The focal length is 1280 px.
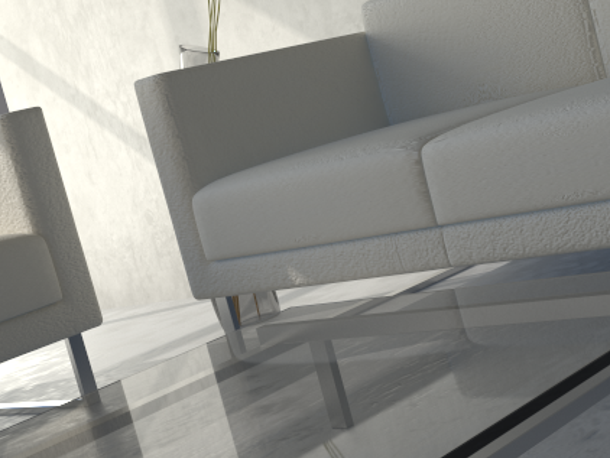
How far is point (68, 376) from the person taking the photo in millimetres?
3000

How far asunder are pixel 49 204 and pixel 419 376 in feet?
4.65

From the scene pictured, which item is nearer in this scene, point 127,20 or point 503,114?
point 503,114

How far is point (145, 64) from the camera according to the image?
3.72 meters

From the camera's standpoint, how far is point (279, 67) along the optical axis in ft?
8.66

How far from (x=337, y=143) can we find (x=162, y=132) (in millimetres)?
343

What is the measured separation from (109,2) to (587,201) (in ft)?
7.34

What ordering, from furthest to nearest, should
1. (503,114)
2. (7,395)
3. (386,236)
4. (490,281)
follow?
(7,395)
(490,281)
(386,236)
(503,114)

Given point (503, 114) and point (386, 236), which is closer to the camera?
point (503, 114)

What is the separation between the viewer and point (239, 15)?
11.2ft

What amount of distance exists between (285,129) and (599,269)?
70cm

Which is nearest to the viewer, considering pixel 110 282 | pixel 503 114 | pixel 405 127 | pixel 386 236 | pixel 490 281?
pixel 503 114

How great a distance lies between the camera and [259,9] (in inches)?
132

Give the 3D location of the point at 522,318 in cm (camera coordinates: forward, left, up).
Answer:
(134, -23, -9)

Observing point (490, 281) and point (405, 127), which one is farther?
point (490, 281)

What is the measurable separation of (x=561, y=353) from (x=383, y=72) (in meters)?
1.74

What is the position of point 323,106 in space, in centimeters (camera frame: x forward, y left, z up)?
(272, -4, 26)

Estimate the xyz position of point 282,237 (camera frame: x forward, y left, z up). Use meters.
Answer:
(2.28, 0.04, -0.02)

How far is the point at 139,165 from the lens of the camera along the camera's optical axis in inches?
152

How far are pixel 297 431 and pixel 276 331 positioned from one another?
21.7 inches

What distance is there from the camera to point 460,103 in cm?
270

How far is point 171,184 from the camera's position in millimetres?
2474

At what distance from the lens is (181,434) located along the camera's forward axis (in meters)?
1.24
